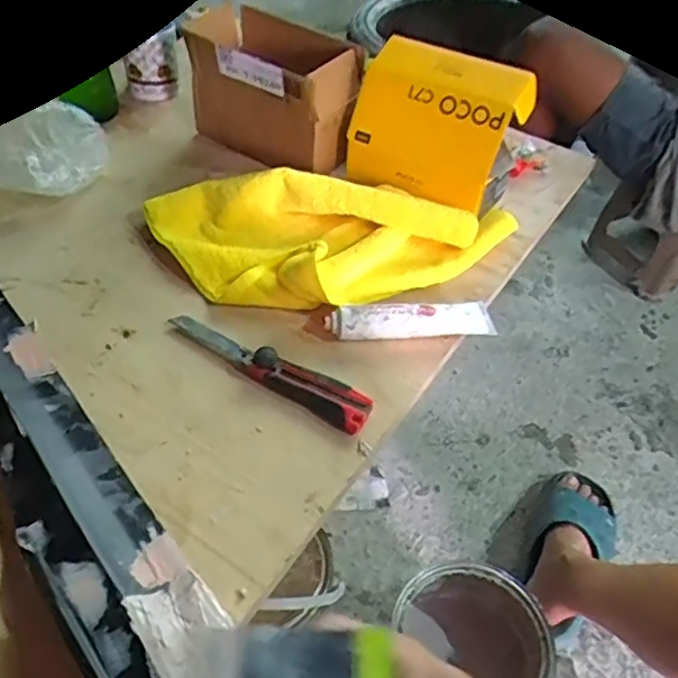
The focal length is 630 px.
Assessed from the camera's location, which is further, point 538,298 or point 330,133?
point 538,298

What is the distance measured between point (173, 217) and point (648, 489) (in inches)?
31.99

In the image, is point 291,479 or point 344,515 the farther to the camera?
point 344,515

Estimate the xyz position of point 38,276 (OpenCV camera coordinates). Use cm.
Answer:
(-32.2, -6.7, 68.2)

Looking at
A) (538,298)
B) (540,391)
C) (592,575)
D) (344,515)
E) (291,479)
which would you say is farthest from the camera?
(538,298)

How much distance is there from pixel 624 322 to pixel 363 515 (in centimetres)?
69.0

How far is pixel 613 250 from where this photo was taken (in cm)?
136.5

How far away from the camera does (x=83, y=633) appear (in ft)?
1.373

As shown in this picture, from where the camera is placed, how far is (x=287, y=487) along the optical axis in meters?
0.533

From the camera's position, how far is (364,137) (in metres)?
0.799

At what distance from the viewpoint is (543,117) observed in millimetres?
1098

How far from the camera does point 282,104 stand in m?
0.774

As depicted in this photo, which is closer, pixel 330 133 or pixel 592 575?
pixel 592 575

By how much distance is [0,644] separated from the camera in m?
0.431

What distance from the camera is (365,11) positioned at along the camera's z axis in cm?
169.5

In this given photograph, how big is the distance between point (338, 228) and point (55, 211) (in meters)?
0.338

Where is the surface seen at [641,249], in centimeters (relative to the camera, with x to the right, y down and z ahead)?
(62.5, -18.4, 131.1)

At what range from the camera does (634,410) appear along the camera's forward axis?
3.609 feet

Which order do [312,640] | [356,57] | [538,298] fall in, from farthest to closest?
[538,298], [356,57], [312,640]

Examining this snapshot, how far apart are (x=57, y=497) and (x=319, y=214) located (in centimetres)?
42.6

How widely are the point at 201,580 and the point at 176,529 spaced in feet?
0.170

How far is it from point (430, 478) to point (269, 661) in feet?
2.553

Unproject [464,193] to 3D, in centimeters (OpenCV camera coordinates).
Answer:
(15.0, -17.4, 76.1)
